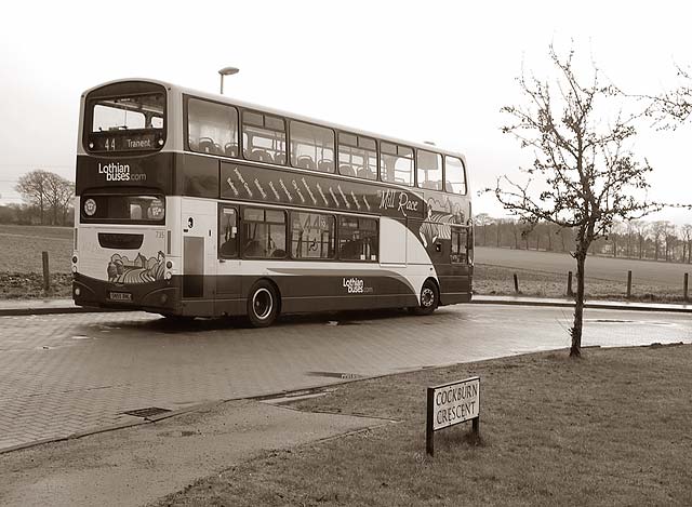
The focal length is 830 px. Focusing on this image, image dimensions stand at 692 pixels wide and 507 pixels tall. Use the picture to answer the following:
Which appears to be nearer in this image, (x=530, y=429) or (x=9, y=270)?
(x=530, y=429)

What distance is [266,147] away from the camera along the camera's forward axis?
1781 centimetres

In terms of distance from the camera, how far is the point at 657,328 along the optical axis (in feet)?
75.4

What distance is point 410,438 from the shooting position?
7078 millimetres

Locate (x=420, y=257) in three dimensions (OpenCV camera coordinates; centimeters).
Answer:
(205, 12, 2302)

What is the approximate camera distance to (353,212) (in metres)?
20.4

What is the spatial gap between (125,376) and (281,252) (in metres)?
7.56

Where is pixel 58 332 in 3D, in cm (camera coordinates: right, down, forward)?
(-549, 151, 1592)

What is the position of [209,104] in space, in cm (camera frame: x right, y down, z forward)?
(-270, -295, 1645)

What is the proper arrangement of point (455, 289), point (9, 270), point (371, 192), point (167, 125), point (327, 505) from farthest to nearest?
1. point (9, 270)
2. point (455, 289)
3. point (371, 192)
4. point (167, 125)
5. point (327, 505)

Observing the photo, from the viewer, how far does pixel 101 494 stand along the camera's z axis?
5422mm

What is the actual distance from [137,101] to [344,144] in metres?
5.46

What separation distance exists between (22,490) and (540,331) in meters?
16.2

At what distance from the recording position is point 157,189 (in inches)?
626

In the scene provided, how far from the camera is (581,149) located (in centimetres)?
1232

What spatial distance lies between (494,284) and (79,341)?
99.1 ft

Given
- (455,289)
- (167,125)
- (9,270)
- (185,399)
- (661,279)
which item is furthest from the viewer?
(661,279)

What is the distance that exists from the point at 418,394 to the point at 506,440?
101 inches

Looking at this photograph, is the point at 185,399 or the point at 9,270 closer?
the point at 185,399

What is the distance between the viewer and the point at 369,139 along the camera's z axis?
20766 millimetres

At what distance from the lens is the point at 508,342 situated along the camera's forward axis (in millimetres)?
17359

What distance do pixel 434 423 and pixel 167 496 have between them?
211 cm

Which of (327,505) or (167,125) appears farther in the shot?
(167,125)
